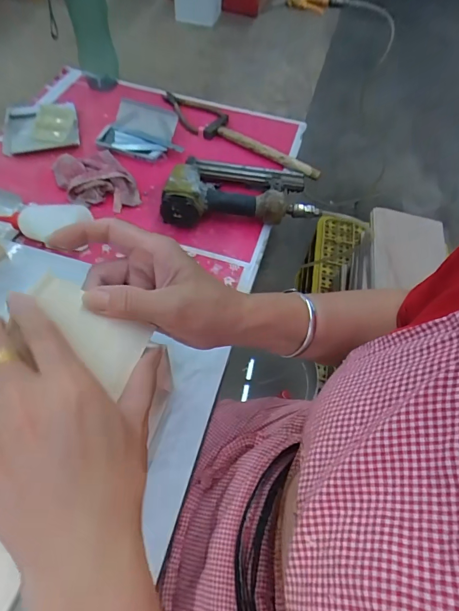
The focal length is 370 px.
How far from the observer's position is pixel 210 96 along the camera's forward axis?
1055 millimetres

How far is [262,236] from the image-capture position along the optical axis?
1.951ft

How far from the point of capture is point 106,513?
0.605ft

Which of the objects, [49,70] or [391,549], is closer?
[391,549]

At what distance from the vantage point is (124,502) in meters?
0.190

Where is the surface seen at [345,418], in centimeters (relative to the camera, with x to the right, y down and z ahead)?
(7.6, 7.5, 24.4)

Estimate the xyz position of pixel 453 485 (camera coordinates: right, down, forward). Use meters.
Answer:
(0.109, 0.088, 0.180)

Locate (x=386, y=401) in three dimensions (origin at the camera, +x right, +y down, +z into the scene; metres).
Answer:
(0.096, 0.059, 0.227)

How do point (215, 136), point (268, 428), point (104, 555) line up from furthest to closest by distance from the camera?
1. point (215, 136)
2. point (268, 428)
3. point (104, 555)

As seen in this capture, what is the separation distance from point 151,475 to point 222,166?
508 mm

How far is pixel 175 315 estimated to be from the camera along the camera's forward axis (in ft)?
0.843

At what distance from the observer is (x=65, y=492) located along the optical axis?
18.2 centimetres

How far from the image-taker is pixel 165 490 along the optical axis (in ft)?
1.314

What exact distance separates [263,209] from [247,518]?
42.2 cm

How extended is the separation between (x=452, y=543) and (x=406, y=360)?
0.333 feet

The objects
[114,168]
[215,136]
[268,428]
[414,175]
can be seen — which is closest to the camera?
[268,428]

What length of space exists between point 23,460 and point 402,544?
0.189 metres

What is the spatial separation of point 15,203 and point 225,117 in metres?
0.440

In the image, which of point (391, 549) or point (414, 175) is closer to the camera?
point (391, 549)

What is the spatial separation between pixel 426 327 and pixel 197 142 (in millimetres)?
638

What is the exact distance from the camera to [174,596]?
1.331 ft

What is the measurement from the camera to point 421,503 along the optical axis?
0.613 ft

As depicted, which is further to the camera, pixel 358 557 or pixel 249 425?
pixel 249 425
